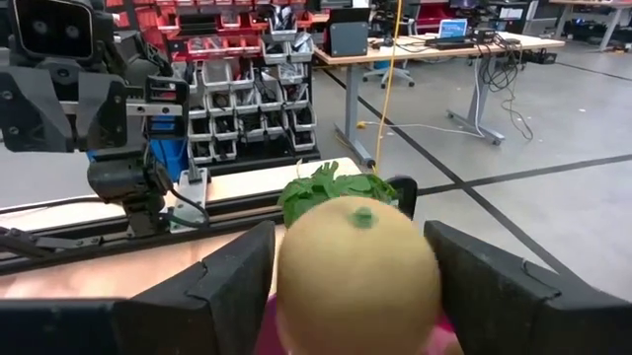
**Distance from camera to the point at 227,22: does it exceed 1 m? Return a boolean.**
True

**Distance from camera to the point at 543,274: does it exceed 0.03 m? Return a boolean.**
True

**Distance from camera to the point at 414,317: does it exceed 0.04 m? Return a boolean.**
True

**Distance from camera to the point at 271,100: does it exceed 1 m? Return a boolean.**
True

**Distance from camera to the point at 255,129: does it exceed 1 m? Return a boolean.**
True

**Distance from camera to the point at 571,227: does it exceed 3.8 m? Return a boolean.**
False

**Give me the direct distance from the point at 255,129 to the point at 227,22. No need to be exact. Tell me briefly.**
0.7 m

